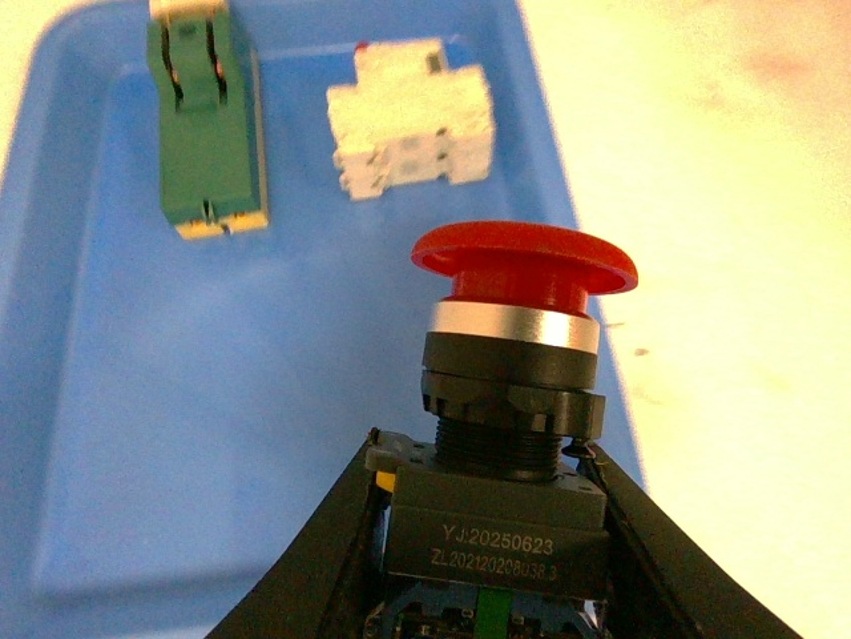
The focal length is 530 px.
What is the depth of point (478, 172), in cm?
26.5
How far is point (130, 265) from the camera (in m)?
0.256
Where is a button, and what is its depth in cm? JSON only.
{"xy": [512, 400], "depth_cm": 7.8}
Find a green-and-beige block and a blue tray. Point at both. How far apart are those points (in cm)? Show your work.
Green-and-beige block: at (206, 120), depth ≈ 24.4 cm
Blue tray: at (120, 439), depth ≈ 22.4 cm
Offset across the image ≈ 14.6 cm
Depth offset = 24.4 − 22.4 = 2.0 cm
Total distance = √(offset across the image² + depth offset²) = √(14.6² + 2.0²) = 14.7 cm
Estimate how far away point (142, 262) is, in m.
0.257
